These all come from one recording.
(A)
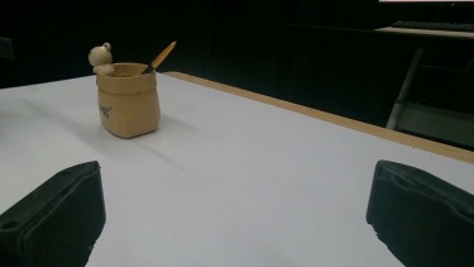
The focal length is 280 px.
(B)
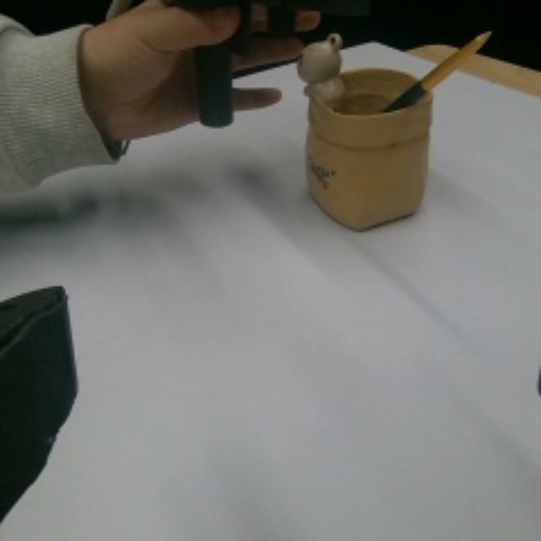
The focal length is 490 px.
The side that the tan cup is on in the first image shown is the left.
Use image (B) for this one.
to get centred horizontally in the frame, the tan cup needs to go left.
